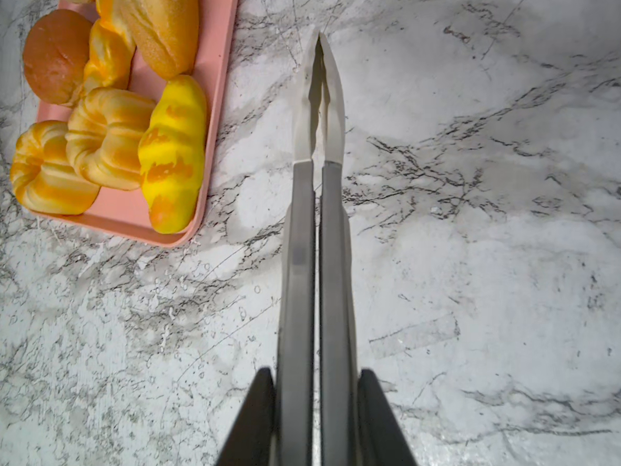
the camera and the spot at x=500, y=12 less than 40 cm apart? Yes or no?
Yes.
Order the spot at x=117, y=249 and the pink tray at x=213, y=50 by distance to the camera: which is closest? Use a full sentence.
When the spot at x=117, y=249 and the pink tray at x=213, y=50 are compared by distance to the camera, the closer is the pink tray at x=213, y=50.
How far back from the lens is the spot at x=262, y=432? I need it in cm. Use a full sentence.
The z-distance from the camera to the spot at x=262, y=432 is 7.7 cm.
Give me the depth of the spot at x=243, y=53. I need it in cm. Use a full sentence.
The spot at x=243, y=53 lies at roughly 29.8 cm from the camera.
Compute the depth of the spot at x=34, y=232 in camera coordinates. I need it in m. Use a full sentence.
Relative to the camera, the spot at x=34, y=232 sits at a depth of 0.424 m.
